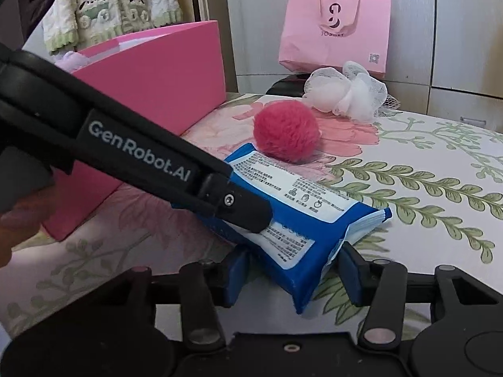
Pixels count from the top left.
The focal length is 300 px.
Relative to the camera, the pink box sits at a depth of 25.1 centimetres.
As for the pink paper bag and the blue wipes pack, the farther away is the pink paper bag.
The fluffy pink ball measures 5.8 centimetres across.
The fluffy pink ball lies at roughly 24.1 centimetres from the camera.
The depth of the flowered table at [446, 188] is 21.0 centimetres.
